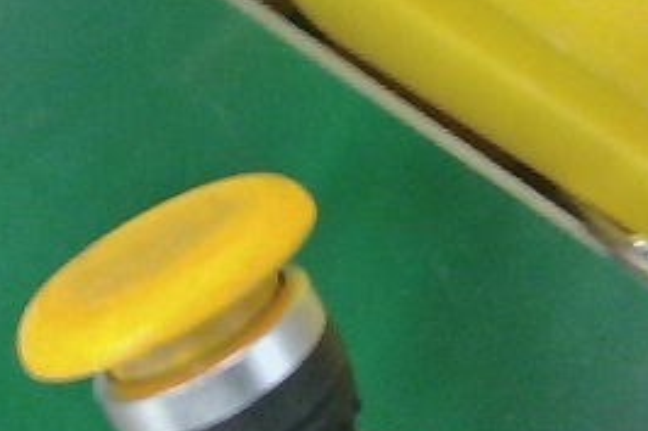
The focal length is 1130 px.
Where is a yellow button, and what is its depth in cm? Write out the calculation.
Position in the image: (176, 278)
Edge pixels: (28, 369), (316, 209)
Span in pixels = sqrt((316 - 28)^2 + (369 - 209)^2) = 329 px
Actual span: about 4.2 cm
Depth = focal length * actual span / span in pixels = 1130 * 4.2 / 329 = 14.4 cm
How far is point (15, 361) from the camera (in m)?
0.233
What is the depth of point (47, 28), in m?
0.223
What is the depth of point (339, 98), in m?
0.223
